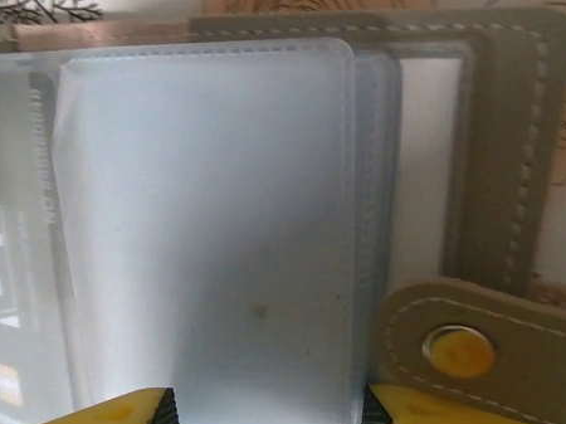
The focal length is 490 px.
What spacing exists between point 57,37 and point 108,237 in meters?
0.04

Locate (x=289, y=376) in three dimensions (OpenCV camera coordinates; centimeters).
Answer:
(0.1, 3.0, 8.9)

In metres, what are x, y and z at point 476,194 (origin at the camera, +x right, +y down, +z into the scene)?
(0.031, -0.003, 0.081)

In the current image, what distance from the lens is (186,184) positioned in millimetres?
82

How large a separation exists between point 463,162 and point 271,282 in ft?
0.12

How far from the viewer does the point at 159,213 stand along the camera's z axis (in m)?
0.09

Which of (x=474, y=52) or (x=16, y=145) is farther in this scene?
(x=16, y=145)

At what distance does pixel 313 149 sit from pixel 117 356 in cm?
5.9

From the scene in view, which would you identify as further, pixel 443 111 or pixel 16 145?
pixel 16 145

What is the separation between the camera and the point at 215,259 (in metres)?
0.09

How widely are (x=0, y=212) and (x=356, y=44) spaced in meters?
0.08

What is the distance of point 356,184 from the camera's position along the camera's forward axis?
0.08 metres

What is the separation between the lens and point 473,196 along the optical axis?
0.08 m

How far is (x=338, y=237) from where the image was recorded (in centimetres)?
8.0

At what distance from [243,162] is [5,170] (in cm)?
5.9

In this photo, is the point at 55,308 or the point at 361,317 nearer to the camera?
the point at 361,317

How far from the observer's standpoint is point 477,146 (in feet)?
0.26

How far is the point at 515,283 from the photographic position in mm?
83

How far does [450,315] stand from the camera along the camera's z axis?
77 millimetres

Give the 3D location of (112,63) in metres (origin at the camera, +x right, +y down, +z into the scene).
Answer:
(-0.028, -0.025, 0.081)
